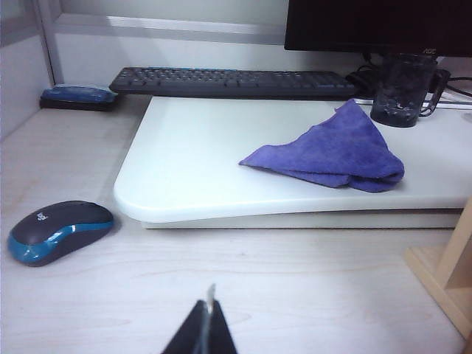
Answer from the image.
| the mouse_width | 5.0 centimetres. |
| the mouse distance from lens | 31.0 centimetres. |
| straight-line distance the mouse located at column 55, row 231 to the purple cloth located at column 332, row 151 | 28.9 centimetres. |
